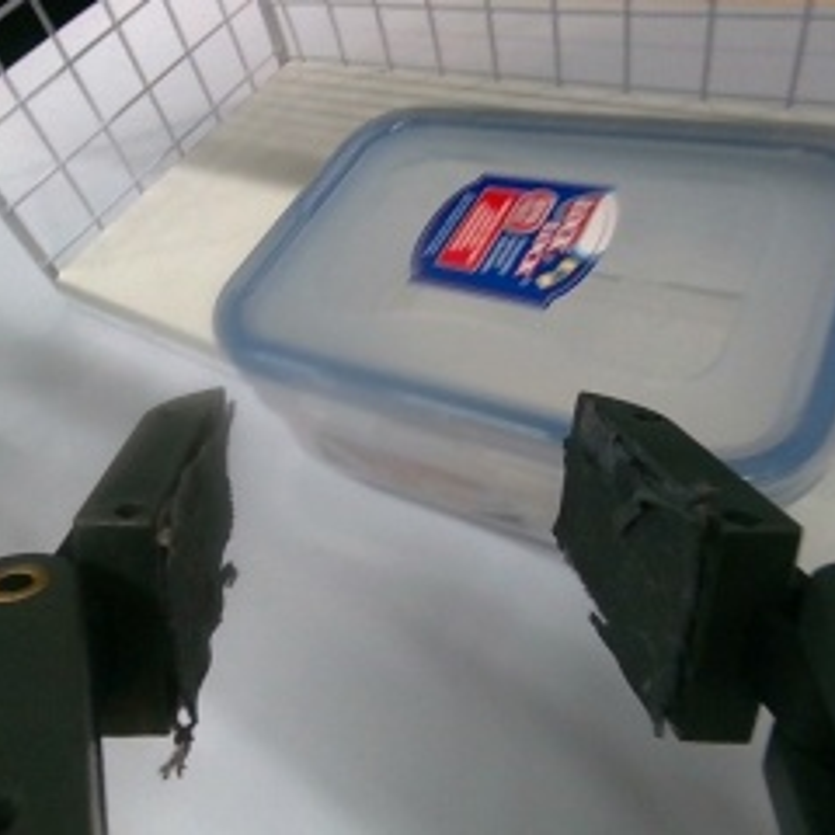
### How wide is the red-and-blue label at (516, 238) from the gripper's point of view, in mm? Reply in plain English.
The width of the red-and-blue label at (516, 238) is 37 mm.

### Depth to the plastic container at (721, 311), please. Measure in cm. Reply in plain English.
The plastic container at (721, 311) sits 13.0 cm from the camera.

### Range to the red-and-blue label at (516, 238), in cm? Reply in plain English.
The camera is separated from the red-and-blue label at (516, 238) by 15.6 cm.

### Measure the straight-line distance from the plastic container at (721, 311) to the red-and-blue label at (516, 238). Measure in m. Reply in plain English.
The real-world distance between the plastic container at (721, 311) and the red-and-blue label at (516, 238) is approximately 0.043 m.

